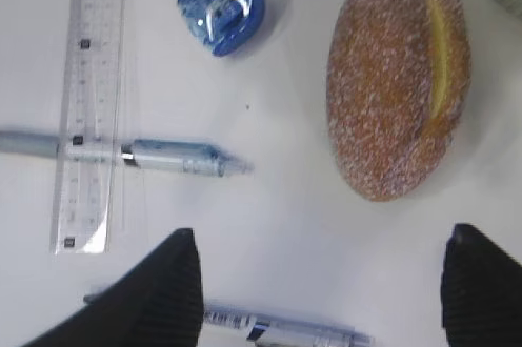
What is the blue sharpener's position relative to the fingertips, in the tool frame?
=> 1.7 inches to the left, 0.9 inches up and 6.3 inches forward
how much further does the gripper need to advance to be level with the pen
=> 5.6 inches
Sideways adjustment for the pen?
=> 3.9 inches to the left
